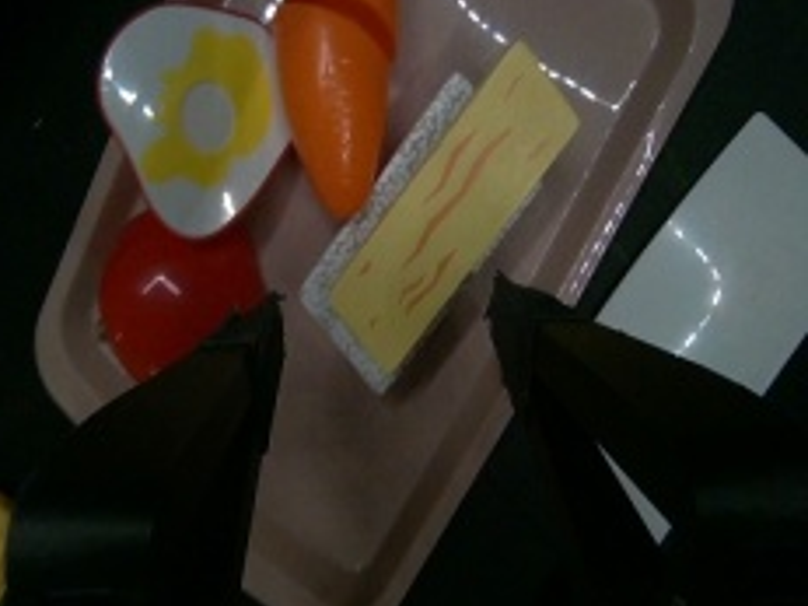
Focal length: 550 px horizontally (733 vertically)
If the fried egg at 201,96 is pushed straight away from the white card at 736,239, which way does the fried egg at 201,96 slide in the image, left or right?
left
Scanning the photo from top to bottom, which of the fried egg at 201,96 or the egg sushi at 442,215 would you reach last?
the egg sushi
If this photo were flipped left to right, which half would the white card at 736,239 appear in, left or right?
left
Which one, the fried egg at 201,96 or the carrot at 341,29, is not the leftmost of the two?
the carrot
